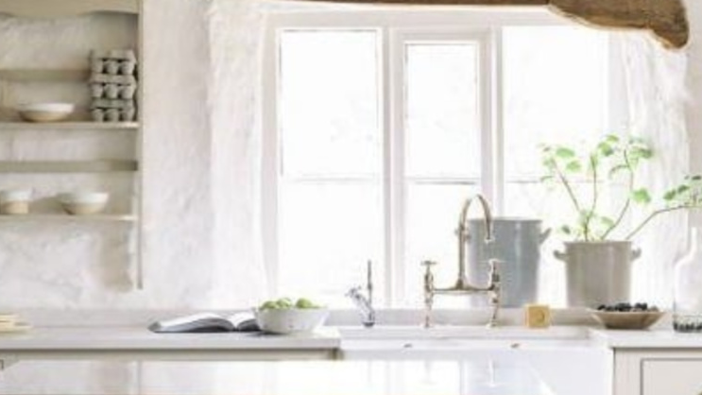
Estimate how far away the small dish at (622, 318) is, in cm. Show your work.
Edge pixels: (590, 315), (663, 315)
Actual size ~ 25.1 cm
Apparent size = 663 - 590 = 73 px
Focal length ~ 1570 px
Depth = focal length * actual size / apparent size = 1570 * 25.1 / 73 = 539.8 cm
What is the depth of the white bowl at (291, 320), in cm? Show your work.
Edge pixels: (255, 319), (327, 318)
Actual size ~ 23.4 cm
Apparent size = sqrt((327 - 255)**2 + (319 - 318)**2) = 72 px
Depth = focal length * actual size / apparent size = 1570 * 23.4 / 72 = 510.2 cm
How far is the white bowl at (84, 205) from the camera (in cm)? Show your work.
Edge pixels: (60, 200), (109, 200)
Actual size ~ 17.2 cm
Apparent size = 109 - 60 = 49 px
Depth = focal length * actual size / apparent size = 1570 * 17.2 / 49 = 551.1 cm
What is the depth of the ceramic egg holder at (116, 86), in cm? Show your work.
Edge pixels: (113, 50), (113, 123)
Actual size ~ 25.7 cm
Apparent size = 123 - 50 = 73 px
Depth = focal length * actual size / apparent size = 1570 * 25.7 / 73 = 552.7 cm
